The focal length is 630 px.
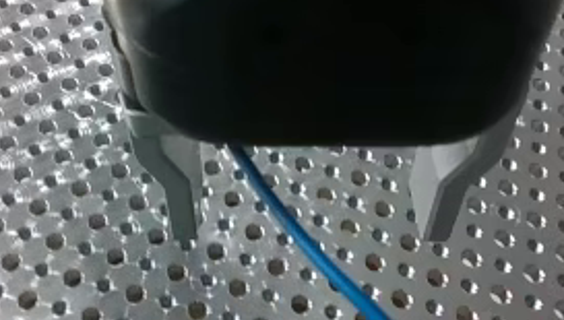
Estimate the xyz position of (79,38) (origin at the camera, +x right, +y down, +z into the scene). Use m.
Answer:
(-0.110, -0.066, 0.342)

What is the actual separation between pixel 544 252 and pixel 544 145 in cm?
6.2

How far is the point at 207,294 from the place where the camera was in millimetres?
270

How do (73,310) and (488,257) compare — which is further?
(488,257)

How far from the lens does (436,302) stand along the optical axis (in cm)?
27.6

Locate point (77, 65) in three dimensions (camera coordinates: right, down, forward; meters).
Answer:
(-0.109, -0.051, 0.335)

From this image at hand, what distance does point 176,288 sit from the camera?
0.271 m

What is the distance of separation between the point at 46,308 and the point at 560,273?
228mm

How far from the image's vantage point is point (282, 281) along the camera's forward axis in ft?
0.905

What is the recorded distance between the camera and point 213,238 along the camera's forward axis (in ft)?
0.933

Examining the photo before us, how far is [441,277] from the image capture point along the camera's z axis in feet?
0.936

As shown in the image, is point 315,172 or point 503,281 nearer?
point 503,281

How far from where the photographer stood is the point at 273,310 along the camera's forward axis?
0.881 ft

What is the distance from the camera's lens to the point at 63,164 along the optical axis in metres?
0.300

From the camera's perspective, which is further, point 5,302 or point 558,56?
point 558,56

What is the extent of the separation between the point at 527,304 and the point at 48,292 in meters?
0.212

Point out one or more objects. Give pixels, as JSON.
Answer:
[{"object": "cable", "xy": [337, 275]}]

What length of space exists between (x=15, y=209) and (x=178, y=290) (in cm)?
8.6
